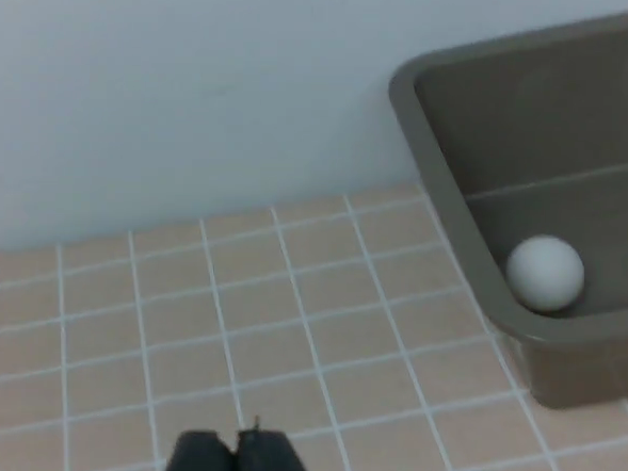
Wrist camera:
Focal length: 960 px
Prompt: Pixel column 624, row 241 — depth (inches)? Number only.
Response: 23.0

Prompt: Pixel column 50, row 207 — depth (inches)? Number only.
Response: 24.0

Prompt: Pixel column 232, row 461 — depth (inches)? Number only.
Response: 4.1

